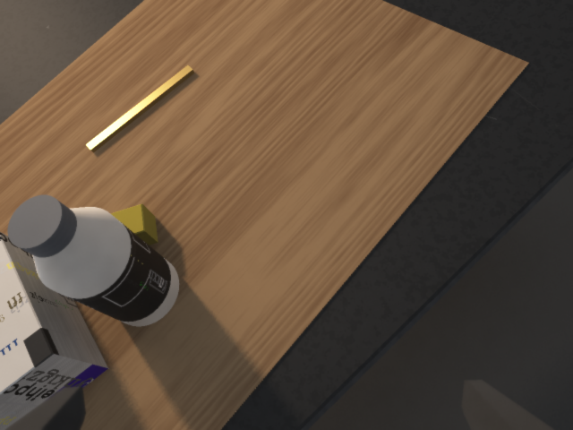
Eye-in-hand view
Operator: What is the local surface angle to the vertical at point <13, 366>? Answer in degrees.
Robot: 90 degrees
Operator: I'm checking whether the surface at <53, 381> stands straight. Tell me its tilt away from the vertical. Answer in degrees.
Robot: 0 degrees
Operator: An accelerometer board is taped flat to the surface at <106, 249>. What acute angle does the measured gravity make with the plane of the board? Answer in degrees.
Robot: 29 degrees
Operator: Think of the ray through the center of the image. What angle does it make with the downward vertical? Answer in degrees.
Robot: 28 degrees
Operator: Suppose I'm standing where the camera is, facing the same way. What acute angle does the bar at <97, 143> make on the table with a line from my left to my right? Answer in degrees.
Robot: 41 degrees
